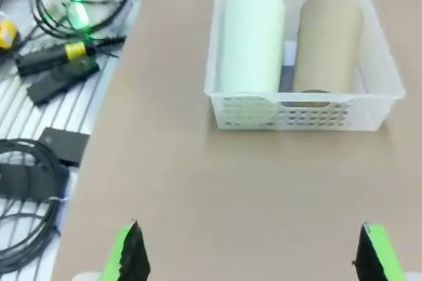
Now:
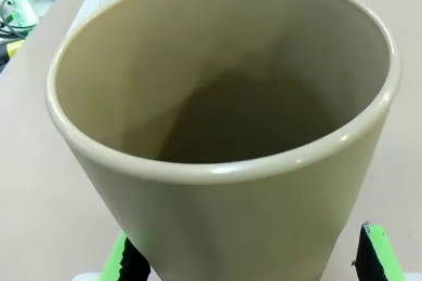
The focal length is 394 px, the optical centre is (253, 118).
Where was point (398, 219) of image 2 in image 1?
out of view
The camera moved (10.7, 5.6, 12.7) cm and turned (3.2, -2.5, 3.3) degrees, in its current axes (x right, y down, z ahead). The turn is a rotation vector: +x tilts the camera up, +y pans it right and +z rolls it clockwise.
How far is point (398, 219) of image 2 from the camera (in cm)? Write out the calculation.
In image 1: out of view, so can't triangulate
Depth by eye: about 23.2 cm
